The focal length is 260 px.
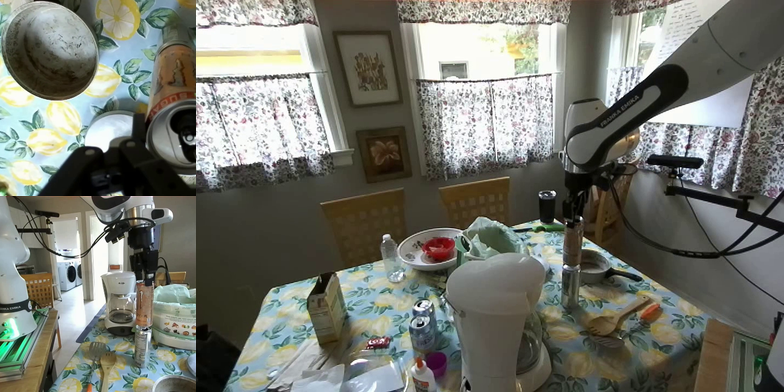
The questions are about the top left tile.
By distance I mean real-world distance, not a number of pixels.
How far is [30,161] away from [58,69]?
0.243m

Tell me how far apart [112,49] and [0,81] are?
0.783 feet

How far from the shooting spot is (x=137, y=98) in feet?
1.634

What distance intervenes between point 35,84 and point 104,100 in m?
0.130

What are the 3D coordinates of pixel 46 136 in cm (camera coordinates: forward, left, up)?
(58.7, 10.7, -8.2)

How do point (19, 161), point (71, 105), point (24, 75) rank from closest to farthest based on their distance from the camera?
point (24, 75) → point (71, 105) → point (19, 161)

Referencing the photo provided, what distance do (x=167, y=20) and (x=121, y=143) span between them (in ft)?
1.162

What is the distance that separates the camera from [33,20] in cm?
48.6

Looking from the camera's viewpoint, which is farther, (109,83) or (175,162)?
(109,83)

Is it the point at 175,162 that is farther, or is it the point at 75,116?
the point at 75,116

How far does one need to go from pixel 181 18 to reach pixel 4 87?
372 mm

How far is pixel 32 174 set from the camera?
64.4 centimetres

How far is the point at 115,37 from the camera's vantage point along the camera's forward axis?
1.513ft

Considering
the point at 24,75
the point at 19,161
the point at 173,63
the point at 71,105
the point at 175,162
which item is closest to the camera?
the point at 175,162

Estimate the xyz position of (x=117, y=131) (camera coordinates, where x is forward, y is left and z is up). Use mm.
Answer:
(511, -38, -65)

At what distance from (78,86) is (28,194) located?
0.343 metres

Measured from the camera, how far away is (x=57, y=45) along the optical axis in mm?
493

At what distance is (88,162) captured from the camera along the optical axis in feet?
0.360

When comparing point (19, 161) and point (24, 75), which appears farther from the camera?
point (19, 161)

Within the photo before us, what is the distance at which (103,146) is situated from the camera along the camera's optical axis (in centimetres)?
52.9

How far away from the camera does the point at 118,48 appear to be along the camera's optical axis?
18.41 inches

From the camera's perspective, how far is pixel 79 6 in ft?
1.498

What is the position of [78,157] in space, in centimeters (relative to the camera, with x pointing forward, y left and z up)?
(11.4, 0.8, -2.5)
